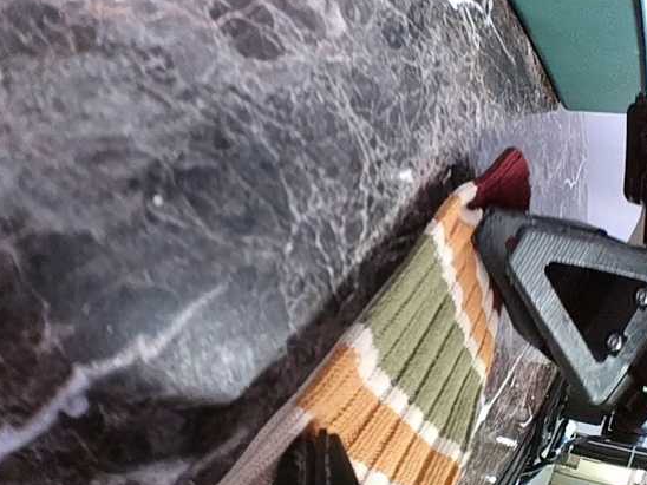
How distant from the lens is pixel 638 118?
143 millimetres

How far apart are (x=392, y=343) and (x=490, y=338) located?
3.30 inches

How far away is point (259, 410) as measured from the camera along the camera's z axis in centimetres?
8.8

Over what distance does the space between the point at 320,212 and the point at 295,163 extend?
14 millimetres

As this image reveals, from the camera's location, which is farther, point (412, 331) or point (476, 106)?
point (476, 106)

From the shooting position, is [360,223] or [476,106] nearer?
[360,223]

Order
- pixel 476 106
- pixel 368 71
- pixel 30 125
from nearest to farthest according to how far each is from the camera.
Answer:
pixel 30 125, pixel 368 71, pixel 476 106

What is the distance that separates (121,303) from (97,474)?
0.114ft

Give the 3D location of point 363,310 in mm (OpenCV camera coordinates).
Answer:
(11, 19, 113)

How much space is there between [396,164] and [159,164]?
0.073 m

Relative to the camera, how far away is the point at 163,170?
0.221 ft

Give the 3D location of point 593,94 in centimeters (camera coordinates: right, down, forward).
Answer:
(21.9, -11.7, 26.3)

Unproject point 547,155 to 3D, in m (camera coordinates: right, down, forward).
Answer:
(0.169, -0.065, 0.269)

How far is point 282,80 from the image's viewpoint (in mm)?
85

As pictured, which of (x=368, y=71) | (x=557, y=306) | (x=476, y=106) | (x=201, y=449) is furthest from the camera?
(x=476, y=106)

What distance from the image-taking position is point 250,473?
0.274 ft

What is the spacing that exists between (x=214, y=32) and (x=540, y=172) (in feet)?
0.823

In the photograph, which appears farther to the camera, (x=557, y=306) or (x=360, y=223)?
(x=557, y=306)

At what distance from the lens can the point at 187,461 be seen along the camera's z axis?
74 millimetres

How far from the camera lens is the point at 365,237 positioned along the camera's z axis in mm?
111

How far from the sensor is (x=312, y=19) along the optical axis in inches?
3.53

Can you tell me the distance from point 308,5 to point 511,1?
0.186 metres

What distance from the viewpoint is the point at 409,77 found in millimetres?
122
